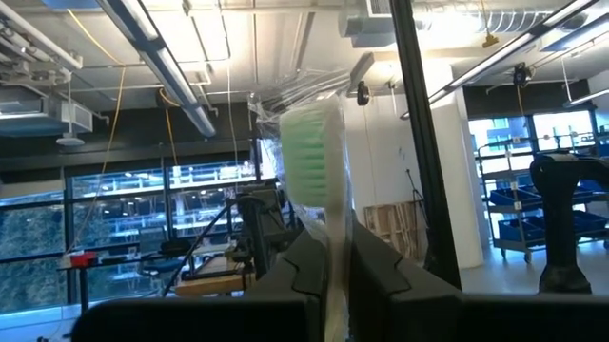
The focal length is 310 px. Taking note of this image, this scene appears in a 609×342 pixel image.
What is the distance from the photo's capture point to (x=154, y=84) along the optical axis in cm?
393.4

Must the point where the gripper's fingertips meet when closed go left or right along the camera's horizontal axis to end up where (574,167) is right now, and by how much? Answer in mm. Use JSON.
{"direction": "right", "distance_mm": 495}

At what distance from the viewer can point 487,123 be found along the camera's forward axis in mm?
4733

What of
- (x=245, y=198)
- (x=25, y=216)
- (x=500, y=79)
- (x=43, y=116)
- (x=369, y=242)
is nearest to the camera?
(x=369, y=242)

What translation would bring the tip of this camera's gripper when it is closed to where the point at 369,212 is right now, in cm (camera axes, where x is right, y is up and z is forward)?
(97.4, -58.0, 469.5)

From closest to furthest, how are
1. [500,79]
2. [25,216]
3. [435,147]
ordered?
1. [435,147]
2. [25,216]
3. [500,79]

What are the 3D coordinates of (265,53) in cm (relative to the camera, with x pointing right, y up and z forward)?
(-44.7, 133.0, 339.3)

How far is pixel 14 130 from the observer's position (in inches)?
151.92

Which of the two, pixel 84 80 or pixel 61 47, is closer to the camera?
pixel 61 47

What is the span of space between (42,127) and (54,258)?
170.0cm

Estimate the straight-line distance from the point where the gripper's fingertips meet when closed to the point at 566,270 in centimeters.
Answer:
73.8

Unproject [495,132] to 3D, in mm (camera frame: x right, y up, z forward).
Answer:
(2909, 639, 4710)

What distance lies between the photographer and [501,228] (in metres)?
4.075

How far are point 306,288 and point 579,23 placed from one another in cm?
440.4

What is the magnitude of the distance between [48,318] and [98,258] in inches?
40.03

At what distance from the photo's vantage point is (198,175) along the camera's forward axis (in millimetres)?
4213

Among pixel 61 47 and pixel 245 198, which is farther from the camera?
pixel 61 47

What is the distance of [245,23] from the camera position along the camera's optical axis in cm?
286.5

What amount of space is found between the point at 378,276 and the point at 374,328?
0.46 inches

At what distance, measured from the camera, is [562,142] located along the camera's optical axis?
465.9cm

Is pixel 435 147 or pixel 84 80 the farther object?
pixel 84 80

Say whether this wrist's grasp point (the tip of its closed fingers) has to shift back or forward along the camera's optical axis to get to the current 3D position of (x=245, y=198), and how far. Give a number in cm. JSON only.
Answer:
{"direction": "forward", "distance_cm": 38.4}

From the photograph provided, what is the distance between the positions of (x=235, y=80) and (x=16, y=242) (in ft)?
11.681

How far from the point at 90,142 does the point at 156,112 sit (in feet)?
3.171

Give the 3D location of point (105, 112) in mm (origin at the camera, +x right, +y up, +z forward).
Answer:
(-2812, 859, 4263)

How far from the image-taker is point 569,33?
3200 mm

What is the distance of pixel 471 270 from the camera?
3.844 metres
